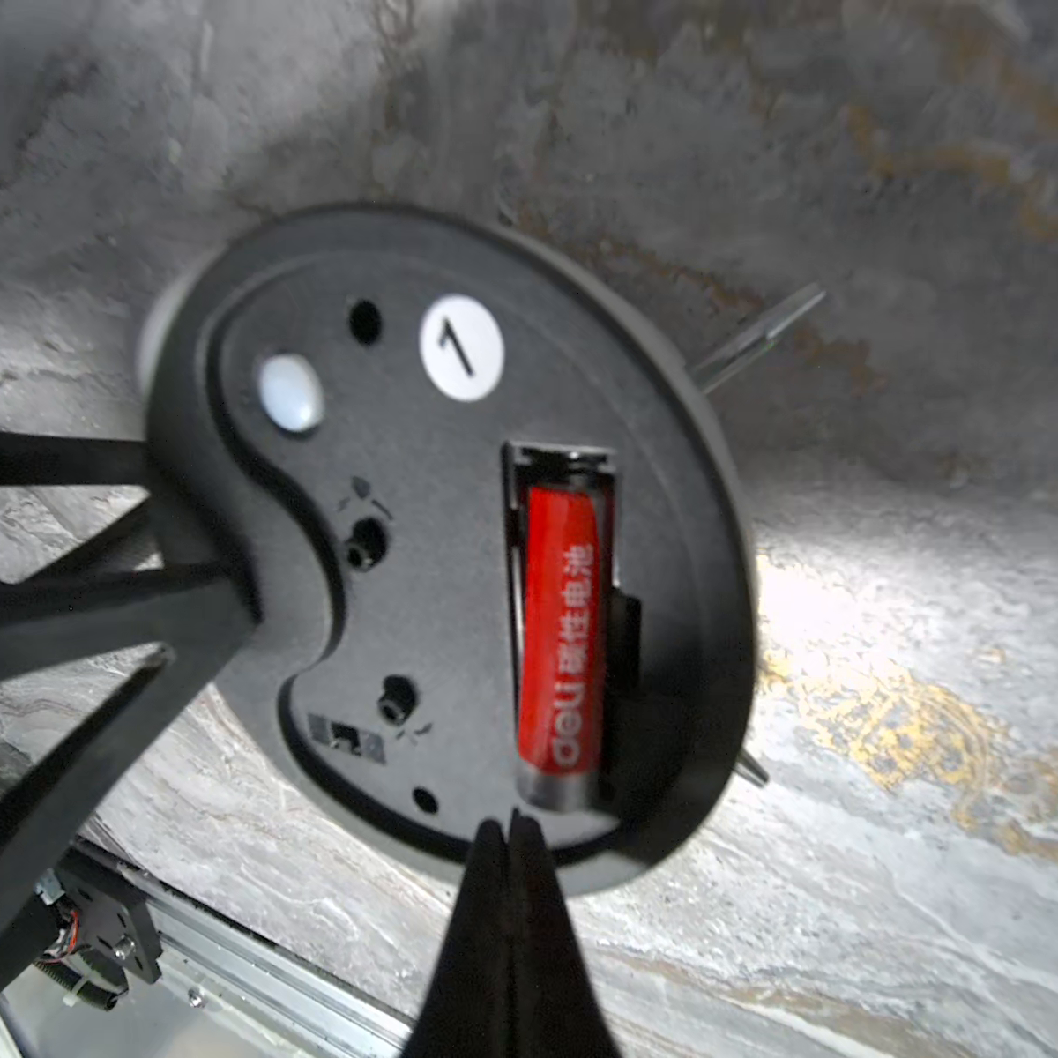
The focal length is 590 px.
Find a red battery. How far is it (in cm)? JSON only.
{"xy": [567, 541], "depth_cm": 8.5}
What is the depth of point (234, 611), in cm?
11.8
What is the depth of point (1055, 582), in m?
0.106
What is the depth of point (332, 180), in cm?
14.0
